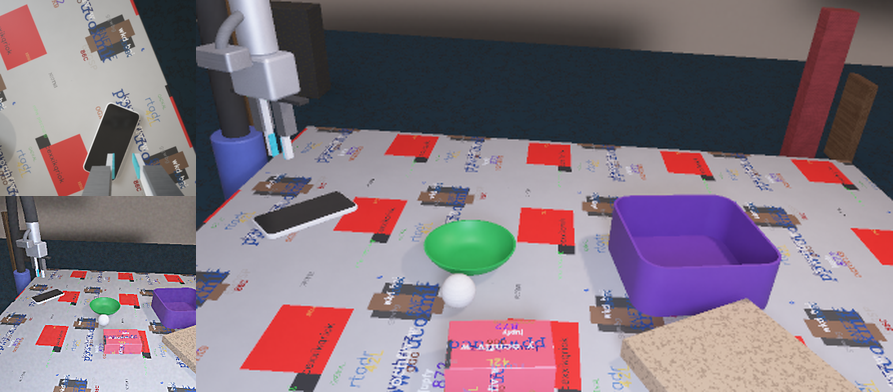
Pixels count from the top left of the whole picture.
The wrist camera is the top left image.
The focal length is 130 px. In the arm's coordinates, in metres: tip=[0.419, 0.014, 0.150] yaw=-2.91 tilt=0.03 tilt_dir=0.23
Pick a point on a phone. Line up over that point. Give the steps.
Phone: pixel (112, 137)
Spot straight below the gripper: (121, 136)
Error right in the picture ≈ -0.017 m
Error up in the picture ≈ -0.001 m
Picture right, in the arm's axes = (cos(yaw), sin(yaw)) = (cos(-2.91), sin(-2.91)) = (-0.973, -0.230)
Picture up, in the arm's axes = (-sin(yaw), cos(yaw)) = (0.230, -0.973)
Move = error right × picture right + error up × picture up = -0.017 × (-0.973, -0.230) + (-0.001) × (0.230, -0.973) = (0.016, 0.005) m
Target = tip + move = (0.419, 0.014) + (0.016, 0.005) = (0.435, 0.019) m
Length of the move = √(0.016² + 0.005²) = 0.017 m
Lined up to begin with (within 0.02 m)? 0.017 < 0.02, so yes
